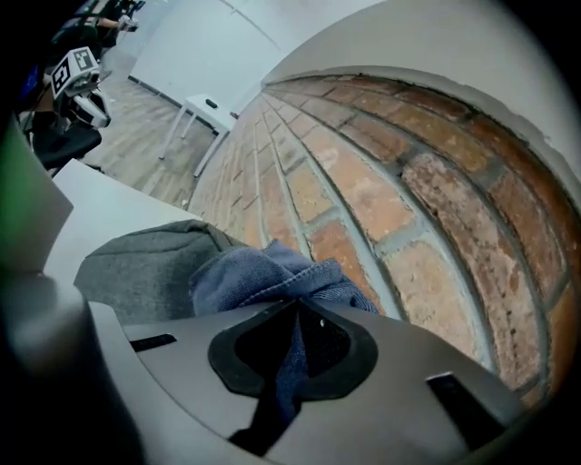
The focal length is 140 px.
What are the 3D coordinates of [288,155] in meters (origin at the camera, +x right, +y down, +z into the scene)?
(-0.017, -0.145, 0.245)

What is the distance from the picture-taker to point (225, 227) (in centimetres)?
31.1

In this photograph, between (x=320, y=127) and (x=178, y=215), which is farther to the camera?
(x=178, y=215)

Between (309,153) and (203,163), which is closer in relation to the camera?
(309,153)

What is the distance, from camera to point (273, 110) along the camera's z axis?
1.570ft

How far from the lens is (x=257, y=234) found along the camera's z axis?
0.713 ft

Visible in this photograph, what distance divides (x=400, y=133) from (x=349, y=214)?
12.1 cm

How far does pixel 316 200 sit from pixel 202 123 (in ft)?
11.694

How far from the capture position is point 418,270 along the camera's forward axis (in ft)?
0.264

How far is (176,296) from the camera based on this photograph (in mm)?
105

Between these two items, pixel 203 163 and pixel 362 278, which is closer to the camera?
pixel 362 278

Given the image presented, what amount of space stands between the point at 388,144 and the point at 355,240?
0.388 feet

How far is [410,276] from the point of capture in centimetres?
8.3

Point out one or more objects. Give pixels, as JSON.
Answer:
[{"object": "cloth", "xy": [271, 278]}]

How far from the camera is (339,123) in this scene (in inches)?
7.37

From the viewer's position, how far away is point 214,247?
0.434ft

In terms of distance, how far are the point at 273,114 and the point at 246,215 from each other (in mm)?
461

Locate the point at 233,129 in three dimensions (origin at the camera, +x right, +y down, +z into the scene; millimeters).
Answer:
(-629, -1008, 1112)
